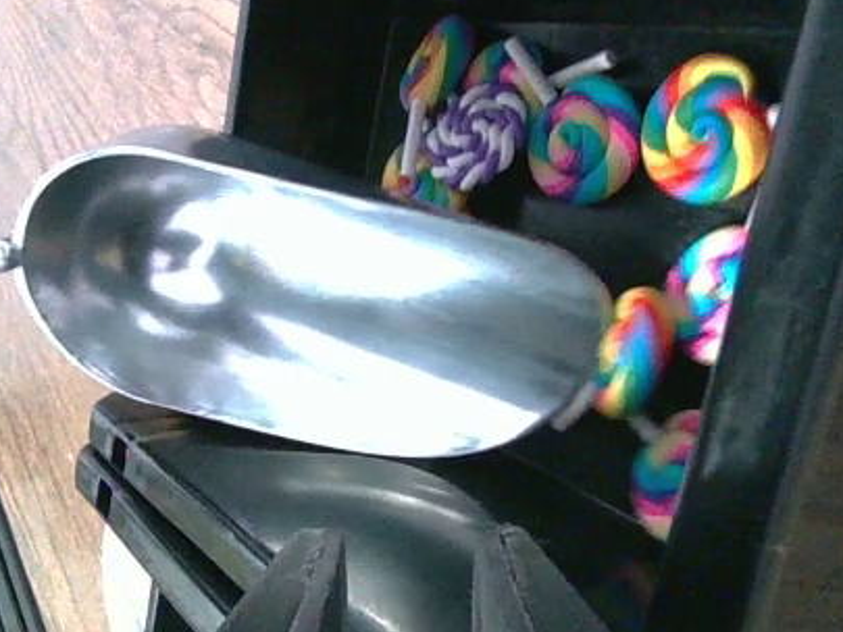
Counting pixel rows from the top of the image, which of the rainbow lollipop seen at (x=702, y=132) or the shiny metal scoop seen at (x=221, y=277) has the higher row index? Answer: The shiny metal scoop
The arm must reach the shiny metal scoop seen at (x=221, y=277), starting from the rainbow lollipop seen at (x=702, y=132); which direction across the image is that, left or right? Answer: Left
